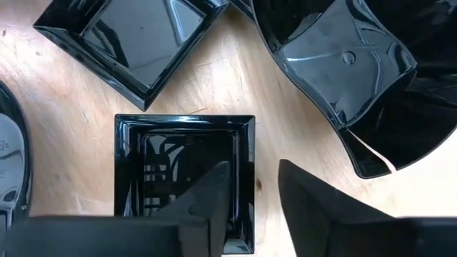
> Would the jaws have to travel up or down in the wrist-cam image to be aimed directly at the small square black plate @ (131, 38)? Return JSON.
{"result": "up"}
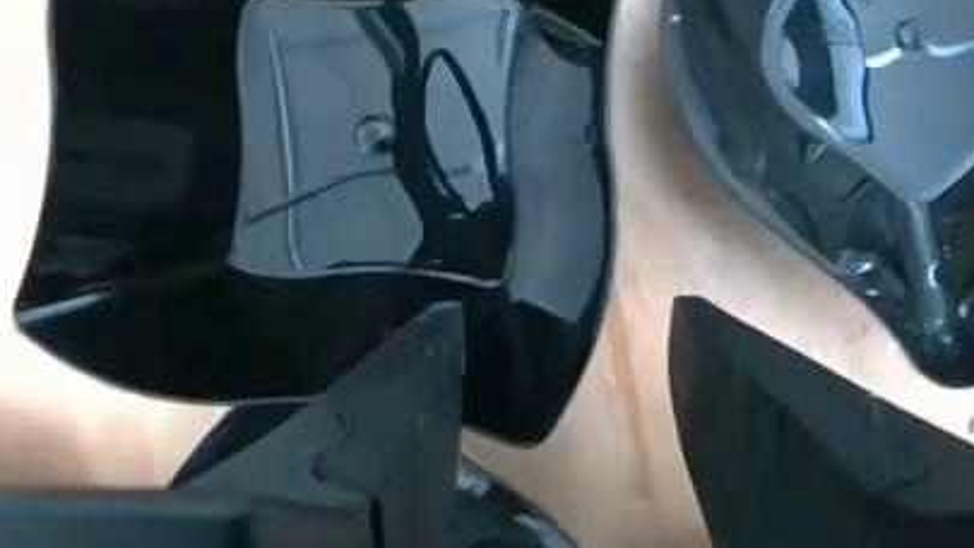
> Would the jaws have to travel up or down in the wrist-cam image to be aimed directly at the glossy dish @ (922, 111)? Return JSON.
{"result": "up"}
